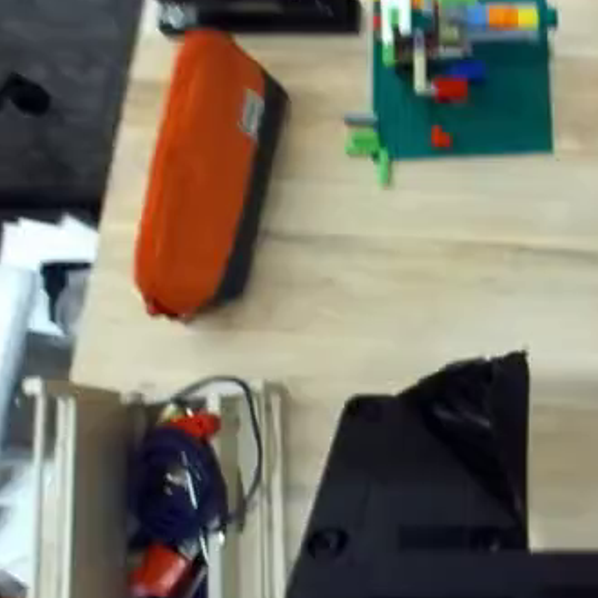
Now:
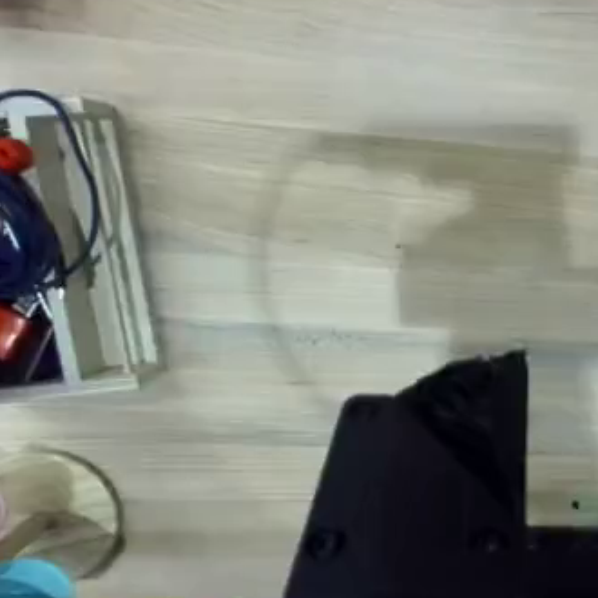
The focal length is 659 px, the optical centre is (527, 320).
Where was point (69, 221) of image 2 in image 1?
[235, 477]
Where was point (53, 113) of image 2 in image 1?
[241, 392]
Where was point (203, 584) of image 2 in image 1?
out of view
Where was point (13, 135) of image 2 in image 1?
[208, 409]
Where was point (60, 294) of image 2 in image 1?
[219, 538]
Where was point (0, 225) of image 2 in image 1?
[182, 481]
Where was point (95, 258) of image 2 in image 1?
[249, 508]
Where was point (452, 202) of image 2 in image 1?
[547, 456]
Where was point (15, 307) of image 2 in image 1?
[181, 550]
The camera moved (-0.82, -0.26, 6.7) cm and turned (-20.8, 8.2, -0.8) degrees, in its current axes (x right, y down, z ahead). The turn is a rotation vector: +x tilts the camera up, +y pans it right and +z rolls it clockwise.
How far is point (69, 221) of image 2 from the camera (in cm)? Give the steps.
In image 1: (235, 477)
Lens distortion: small
Corrected for the turn = (235, 477) rotated by (20.8, -8.2, 0.8) degrees = (120, 232)
Disparity in x = 120 - 69 = 51 px
Pixels from centre = 120 - 527 = -407 px
Depth = (focal length * move right - pixels from centre * move ahead) / disparity = (659 * (-0.82) - (-407) * 6.7) / 51 = (-540.38 - (-2726.9)) / 51 = 2186.52 / 51 = 42.9 cm
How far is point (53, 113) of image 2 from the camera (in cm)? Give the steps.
In image 1: (241, 392)
Lens distortion: small
Corrected for the turn = (241, 392) rotated by (20.8, -8.2, 0.8) degrees = (110, 139)
Disparity in x = 110 - 53 = 57 px
Pixels from centre = 110 - 527 = -417 px
Depth = (focal length * move right - pixels from centre * move ahead) / disparity = (659 * (-0.82) - (-417) * 6.7) / 57 = (-540.38 - (-2793.9)) / 57 = 2253.52 / 57 = 39.5 cm
